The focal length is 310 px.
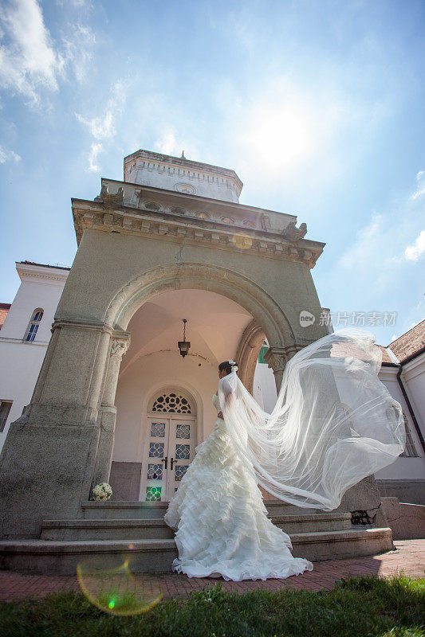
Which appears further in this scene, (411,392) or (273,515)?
(411,392)

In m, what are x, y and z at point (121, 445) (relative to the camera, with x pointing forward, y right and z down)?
(9.75, -2.84, 3.97)

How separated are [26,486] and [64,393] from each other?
134 centimetres

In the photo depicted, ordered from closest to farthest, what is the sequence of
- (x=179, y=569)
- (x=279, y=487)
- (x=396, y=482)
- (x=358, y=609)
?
(x=358, y=609)
(x=179, y=569)
(x=279, y=487)
(x=396, y=482)

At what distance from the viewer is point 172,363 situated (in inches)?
452

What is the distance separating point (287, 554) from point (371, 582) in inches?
42.9

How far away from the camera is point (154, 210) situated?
26.4 feet

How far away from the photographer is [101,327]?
5641mm

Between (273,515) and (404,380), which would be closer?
(273,515)

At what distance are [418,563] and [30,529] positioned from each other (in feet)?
14.9

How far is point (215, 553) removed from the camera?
3.21 m

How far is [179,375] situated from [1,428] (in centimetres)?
573

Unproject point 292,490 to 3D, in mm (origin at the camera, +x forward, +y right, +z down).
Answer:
(3752, 957, 2073)

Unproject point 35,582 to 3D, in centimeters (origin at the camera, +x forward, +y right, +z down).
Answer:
(282, -160, 238)

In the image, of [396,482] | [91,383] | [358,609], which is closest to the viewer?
[358,609]

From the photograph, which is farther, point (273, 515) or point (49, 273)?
point (49, 273)

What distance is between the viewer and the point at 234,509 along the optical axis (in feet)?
11.5

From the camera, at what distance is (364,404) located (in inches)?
175

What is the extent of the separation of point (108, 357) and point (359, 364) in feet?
13.7

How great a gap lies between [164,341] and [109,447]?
6.23 m

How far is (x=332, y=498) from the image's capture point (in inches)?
153

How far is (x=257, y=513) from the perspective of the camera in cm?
362

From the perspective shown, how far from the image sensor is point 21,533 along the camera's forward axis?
393 cm
